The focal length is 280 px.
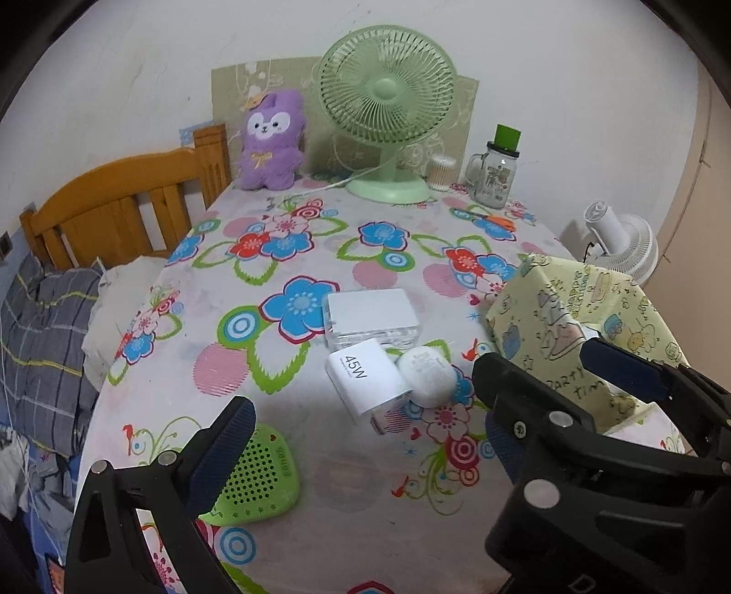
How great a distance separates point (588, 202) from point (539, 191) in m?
0.237

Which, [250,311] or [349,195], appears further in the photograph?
[349,195]

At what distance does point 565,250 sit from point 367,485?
55.7 centimetres

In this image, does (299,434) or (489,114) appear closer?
(299,434)

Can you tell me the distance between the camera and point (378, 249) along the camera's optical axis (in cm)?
37.3

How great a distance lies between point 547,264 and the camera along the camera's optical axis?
21.9cm

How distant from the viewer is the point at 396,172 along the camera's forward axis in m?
0.550

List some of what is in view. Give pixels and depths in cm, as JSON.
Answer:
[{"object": "round white case", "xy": [427, 374], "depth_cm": 22.0}, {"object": "white flat box", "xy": [372, 313], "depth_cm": 24.9}, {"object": "green speaker", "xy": [255, 479], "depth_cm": 16.3}, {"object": "small cotton-swab pot", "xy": [440, 171], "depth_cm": 54.0}, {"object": "green desk fan", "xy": [388, 109], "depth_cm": 33.1}, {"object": "purple plush", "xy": [272, 139], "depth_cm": 43.7}]

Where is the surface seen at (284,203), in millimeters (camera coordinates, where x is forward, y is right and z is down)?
(457, -151, -207)

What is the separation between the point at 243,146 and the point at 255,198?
12.7cm

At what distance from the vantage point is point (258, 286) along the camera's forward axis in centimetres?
30.5

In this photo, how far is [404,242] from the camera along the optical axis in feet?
1.283

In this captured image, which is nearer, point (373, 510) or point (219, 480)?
point (219, 480)

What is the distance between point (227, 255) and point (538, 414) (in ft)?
1.256

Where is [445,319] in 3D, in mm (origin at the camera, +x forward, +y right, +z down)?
(294, 82, 0)

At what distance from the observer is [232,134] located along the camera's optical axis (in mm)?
483

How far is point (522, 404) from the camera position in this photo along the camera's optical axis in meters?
0.071

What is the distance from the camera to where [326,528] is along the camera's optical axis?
14.9 centimetres
